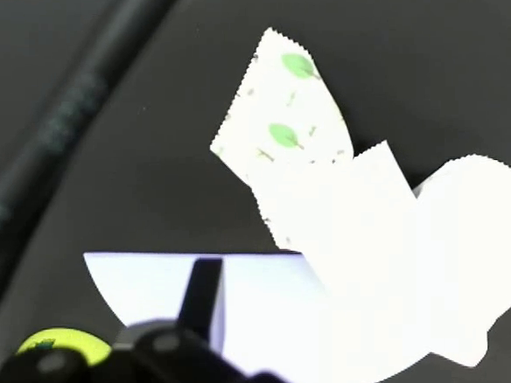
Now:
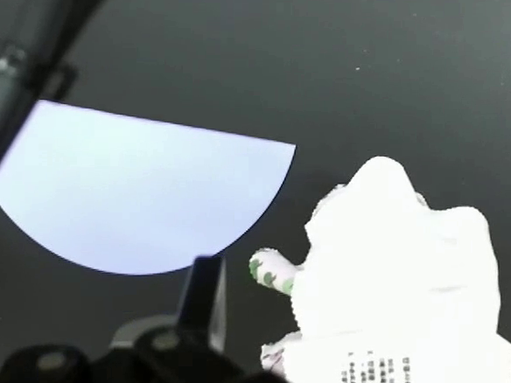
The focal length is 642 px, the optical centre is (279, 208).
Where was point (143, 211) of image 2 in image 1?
[321, 339]
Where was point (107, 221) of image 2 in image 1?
[283, 354]
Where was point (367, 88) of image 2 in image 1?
out of view
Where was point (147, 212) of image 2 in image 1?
[327, 340]
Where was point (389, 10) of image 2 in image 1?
out of view
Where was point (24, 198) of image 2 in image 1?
hidden
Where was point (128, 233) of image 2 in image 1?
[309, 361]
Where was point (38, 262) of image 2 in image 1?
out of view
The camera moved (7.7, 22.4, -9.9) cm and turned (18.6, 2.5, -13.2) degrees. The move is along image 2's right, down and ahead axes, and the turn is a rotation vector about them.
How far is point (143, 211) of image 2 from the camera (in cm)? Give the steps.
Same point in image 1: (321, 339)
Lens distortion: small
Without the rotation = (321, 339) rotated by (-18.6, -2.5, 13.2) degrees = (235, 582)
Disparity in y = 582 - 211 = 371 px
Pixels from centre = 582 - 208 = 374 px
Depth = (focal length * move down - pixels from centre * move ahead) / disparity = (642 * 22.4 - 374 * (-9.9)) / 371 = (14380.8 - (-3702.6)) / 371 = 18083.4 / 371 = 48.7 cm
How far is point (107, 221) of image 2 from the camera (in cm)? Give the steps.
Same point in image 1: (283, 354)
Lens distortion: small
Without the rotation = (283, 354) rotated by (-18.6, -2.5, 13.2) degrees = (189, 591)
Disparity in y = 591 - 221 = 370 px
Pixels from centre = 591 - 208 = 383 px
Depth = (focal length * move down - pixels from centre * move ahead) / disparity = (642 * 22.4 - 383 * (-9.9)) / 370 = (14380.8 - (-3791.7)) / 370 = 18172.5 / 370 = 49.1 cm
